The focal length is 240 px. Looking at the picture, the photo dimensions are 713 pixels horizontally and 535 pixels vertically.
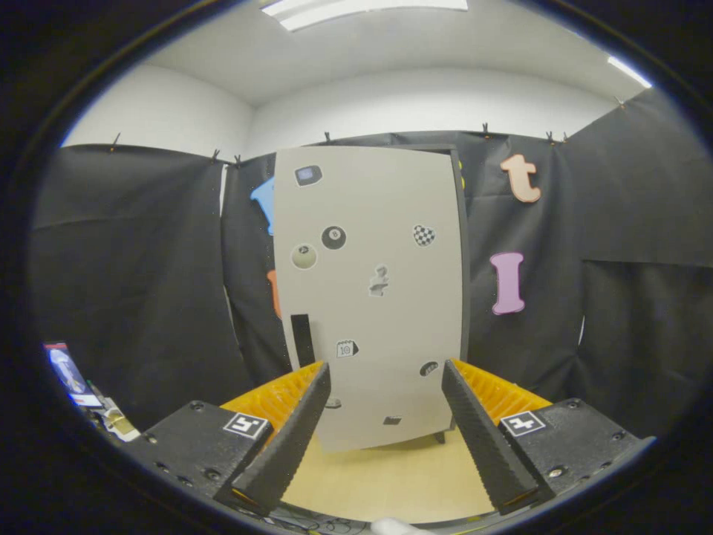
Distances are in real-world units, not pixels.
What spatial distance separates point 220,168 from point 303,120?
625 mm

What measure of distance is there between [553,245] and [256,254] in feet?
4.692

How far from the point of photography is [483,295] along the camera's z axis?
3.119 feet

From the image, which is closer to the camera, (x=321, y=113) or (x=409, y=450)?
(x=409, y=450)

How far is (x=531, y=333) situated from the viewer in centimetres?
90.3

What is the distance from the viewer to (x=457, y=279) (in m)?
0.458

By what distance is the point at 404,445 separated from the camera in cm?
56.1

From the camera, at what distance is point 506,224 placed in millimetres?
916

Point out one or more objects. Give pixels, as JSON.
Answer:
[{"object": "narrow black slot handle", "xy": [301, 338]}, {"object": "pale wooden floor", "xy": [388, 475]}]

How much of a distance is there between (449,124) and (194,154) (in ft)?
4.509

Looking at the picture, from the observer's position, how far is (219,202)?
1.139 metres

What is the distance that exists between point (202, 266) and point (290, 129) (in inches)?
42.37

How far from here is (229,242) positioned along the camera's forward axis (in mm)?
1161

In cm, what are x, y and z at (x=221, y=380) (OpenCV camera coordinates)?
(-72.5, 65.4, 100.1)

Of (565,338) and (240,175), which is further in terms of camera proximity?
(240,175)

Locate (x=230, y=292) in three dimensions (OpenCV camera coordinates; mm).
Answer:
(-660, 140, 1147)

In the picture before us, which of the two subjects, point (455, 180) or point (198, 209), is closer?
point (455, 180)

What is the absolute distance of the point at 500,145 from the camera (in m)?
0.900
